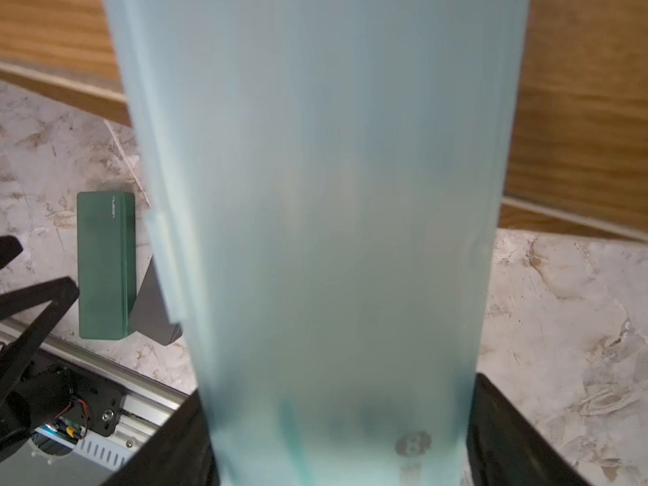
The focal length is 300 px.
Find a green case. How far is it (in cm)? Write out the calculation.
Location: (106, 208)
Edges: (78, 265), (135, 265)
Size in pixels = 135 − 78 = 57 px
Actual size ≈ 7.8 cm
Distance = focal length × actual size ÷ size in pixels = 300 × 7.8 ÷ 57 = 41.1 cm
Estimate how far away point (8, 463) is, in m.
0.463
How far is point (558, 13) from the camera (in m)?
0.081
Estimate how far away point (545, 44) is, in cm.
8.1
